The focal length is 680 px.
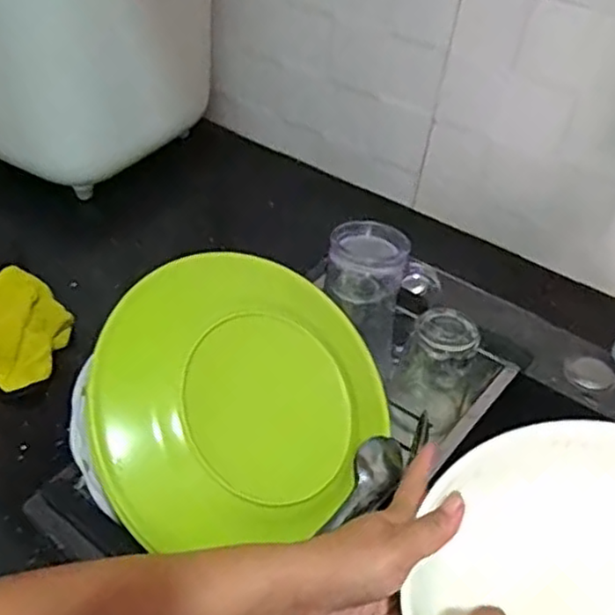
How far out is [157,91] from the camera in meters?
0.79

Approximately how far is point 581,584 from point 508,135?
40.7 centimetres

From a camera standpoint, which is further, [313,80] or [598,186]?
[313,80]

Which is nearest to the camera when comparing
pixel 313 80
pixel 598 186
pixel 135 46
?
pixel 598 186

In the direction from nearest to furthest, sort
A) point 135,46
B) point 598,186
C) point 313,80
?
point 598,186 < point 135,46 < point 313,80

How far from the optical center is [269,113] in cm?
81.5

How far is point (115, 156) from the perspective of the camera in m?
0.82

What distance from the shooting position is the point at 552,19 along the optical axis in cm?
60.3

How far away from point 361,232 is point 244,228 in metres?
0.20

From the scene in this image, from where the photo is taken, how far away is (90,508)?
461 millimetres

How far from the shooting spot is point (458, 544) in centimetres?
46.2

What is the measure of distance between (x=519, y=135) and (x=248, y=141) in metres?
0.31

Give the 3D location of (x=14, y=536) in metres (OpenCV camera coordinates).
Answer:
(-0.204, 0.160, 0.448)

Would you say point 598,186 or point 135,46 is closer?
point 598,186

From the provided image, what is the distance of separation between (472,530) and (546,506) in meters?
0.05

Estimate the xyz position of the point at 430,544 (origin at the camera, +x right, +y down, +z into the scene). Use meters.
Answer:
(0.070, 0.139, 0.393)

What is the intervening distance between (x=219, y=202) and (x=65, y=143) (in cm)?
18.6

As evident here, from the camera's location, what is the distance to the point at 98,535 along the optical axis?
449 mm

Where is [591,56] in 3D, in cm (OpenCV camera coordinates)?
(22.8, -20.0, 60.1)

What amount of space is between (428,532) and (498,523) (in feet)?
0.32

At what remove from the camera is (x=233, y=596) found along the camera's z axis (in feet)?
1.18

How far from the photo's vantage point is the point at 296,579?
373mm
